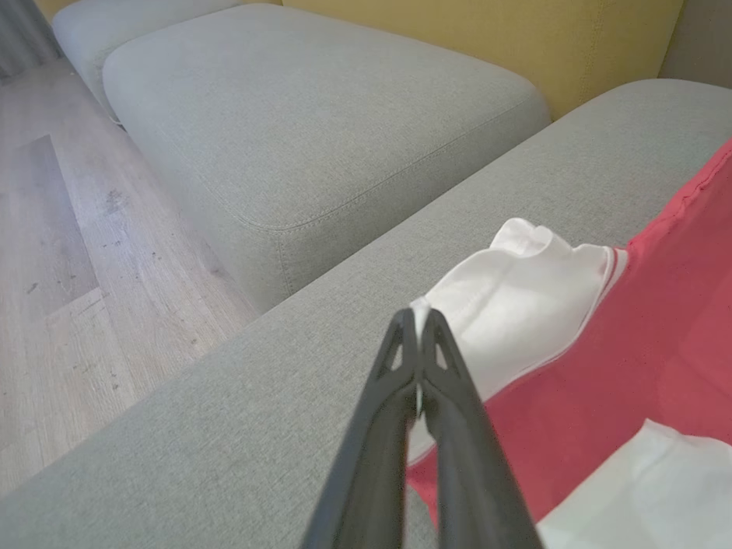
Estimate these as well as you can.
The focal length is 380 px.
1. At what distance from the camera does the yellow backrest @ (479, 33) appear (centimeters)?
70.0 centimeters.
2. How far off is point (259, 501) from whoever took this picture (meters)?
0.220 meters.
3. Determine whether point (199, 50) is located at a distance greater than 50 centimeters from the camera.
Yes.
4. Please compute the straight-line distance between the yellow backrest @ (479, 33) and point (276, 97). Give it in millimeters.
397 millimeters.
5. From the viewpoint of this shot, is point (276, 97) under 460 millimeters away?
No.
